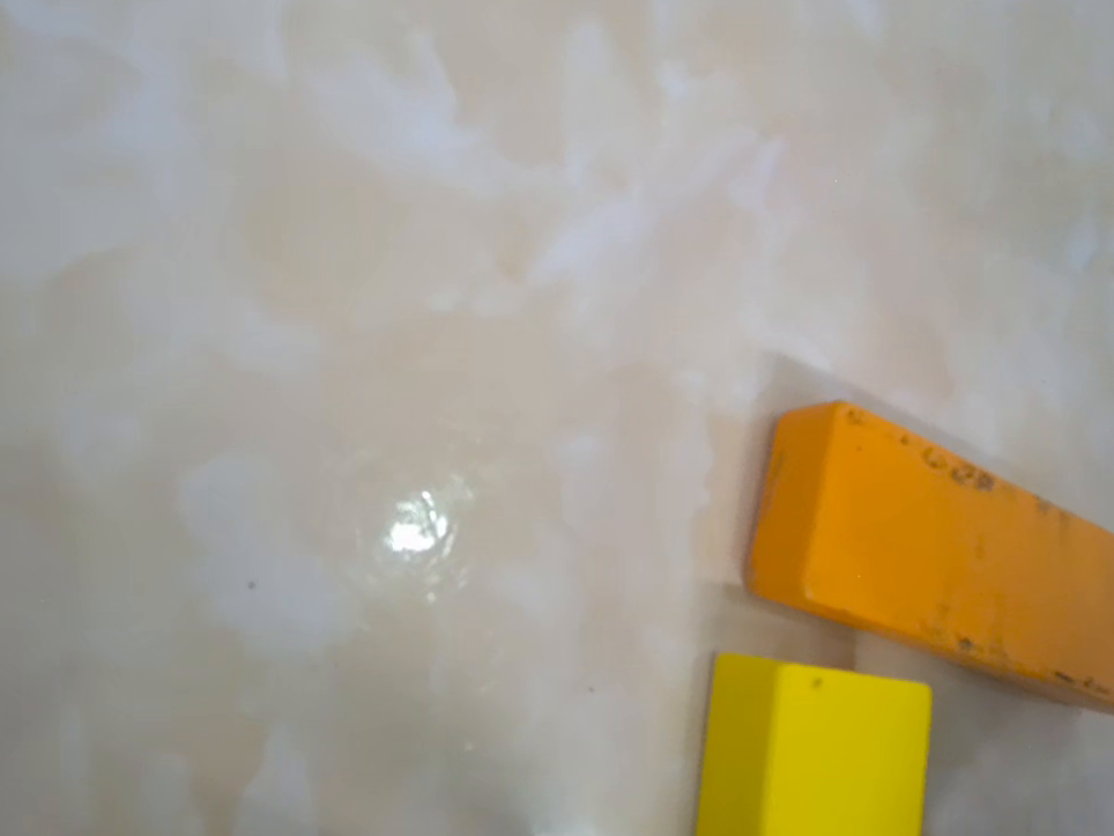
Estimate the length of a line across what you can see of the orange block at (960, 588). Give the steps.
True size ≈ 2.9 cm
Edge pixels: (938, 652), (999, 478)
Apparent size = √((999 − 938)² + (652 − 478)²) = 184 px
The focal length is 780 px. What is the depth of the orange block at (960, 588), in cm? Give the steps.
Distance from the camera = focal length × true size / apparent size = 780 × 2.9 / 184 = 12.3 cm
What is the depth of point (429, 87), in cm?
10.3
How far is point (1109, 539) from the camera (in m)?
0.136
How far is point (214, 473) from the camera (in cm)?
9.1
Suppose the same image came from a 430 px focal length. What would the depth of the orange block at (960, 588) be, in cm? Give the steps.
Distance from the camera = focal length × true size / apparent size = 430 × 2.9 / 184 = 6.8 cm
